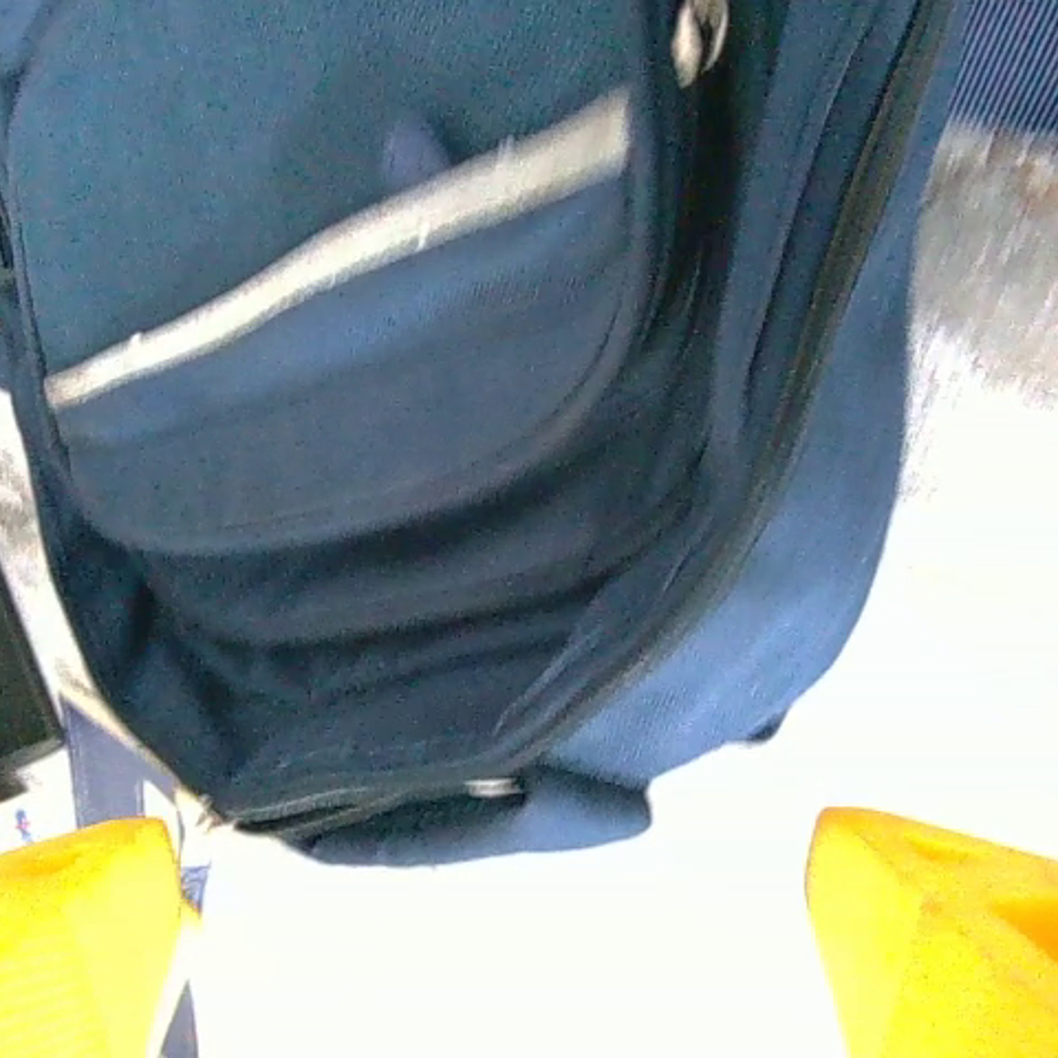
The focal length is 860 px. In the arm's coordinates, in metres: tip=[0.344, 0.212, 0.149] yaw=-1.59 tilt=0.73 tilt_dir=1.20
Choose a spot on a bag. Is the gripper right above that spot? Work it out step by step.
Bag: at (452, 340)
Where the gripper would land: (783, 647)
Error right in the image ≈ -0.066 m
Error up in the image ≈ 0.056 m
Image right, in the arm's axes = (cos(yaw), sin(yaw)) = (cos(-1.59), sin(-1.59)) = (-0.019, -1.000)
Image up, in the arm's axes = (-sin(yaw), cos(yaw)) = (1.000, -0.019)
Move = error right × image right + error up × image up = -0.066 × (-0.019, -1.000) + 0.056 × (1.000, -0.019) = (0.057, 0.065) m
Target = tip + move = (0.344, 0.212) + (0.057, 0.065) = (0.401, 0.277) m
Length of the move = √(0.057² + 0.065²) = 0.086 m
Lined up (within 0.02 m)? 0.086 ≥ 0.02, so no
